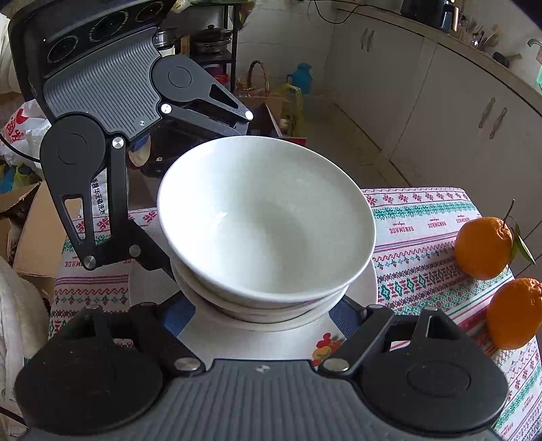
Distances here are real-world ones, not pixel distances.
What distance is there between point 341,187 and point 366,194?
0.19 m

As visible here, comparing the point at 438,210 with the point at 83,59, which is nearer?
the point at 83,59

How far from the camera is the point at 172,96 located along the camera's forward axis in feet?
0.46

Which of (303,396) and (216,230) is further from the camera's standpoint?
(216,230)

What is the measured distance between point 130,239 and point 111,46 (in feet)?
0.39

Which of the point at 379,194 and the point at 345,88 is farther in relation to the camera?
the point at 345,88

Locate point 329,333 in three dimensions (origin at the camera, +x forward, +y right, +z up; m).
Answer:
(0.166, 0.048, -0.072)

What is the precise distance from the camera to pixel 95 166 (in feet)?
0.37

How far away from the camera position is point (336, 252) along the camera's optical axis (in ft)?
0.40

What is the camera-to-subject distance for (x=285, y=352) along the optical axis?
151 millimetres

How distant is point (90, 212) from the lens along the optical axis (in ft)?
0.37

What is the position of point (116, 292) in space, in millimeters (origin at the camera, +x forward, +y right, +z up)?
(194, -130, -53)

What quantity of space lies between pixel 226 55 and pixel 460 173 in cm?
123.8

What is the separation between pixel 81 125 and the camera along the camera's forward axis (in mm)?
104

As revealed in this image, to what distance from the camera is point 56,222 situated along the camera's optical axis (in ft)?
1.66

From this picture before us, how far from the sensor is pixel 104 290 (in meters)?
0.19

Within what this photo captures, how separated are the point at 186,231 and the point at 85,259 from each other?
0.06 metres
